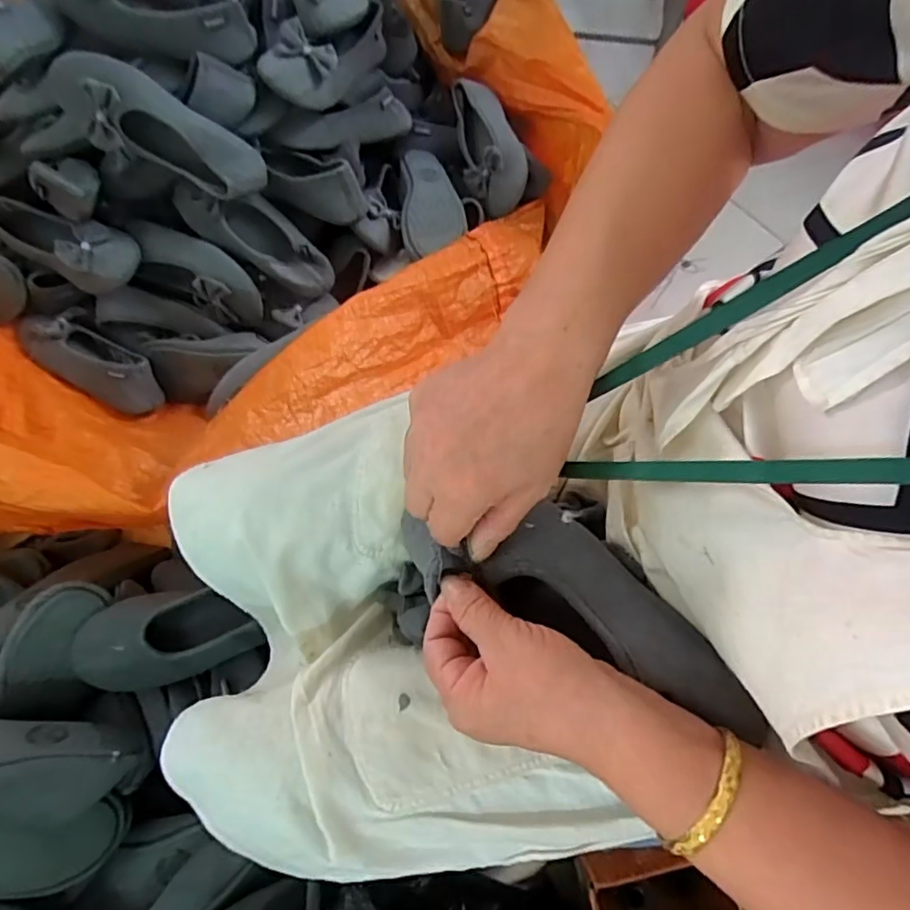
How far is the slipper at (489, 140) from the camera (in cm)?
91.2
